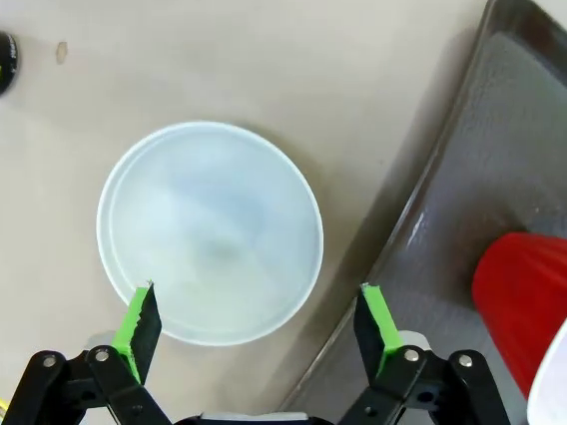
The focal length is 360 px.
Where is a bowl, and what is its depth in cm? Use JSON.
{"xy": [210, 230], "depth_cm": 21.8}
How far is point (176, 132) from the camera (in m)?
0.164
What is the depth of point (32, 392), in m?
0.072
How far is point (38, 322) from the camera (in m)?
0.249
